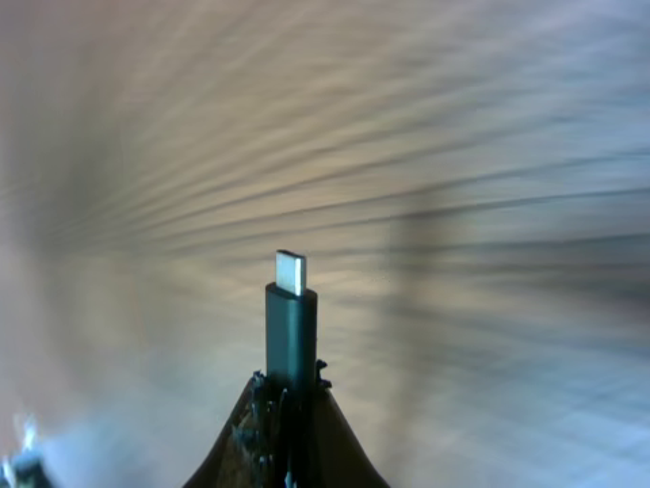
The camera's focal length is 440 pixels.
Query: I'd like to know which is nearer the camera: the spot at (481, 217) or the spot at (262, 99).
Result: spot at (481, 217)
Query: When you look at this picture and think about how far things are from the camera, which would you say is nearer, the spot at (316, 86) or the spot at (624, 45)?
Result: spot at (624, 45)
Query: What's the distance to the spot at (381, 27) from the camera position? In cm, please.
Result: 10.8
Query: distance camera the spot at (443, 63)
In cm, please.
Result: 10.0
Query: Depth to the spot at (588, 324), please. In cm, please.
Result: 9.6
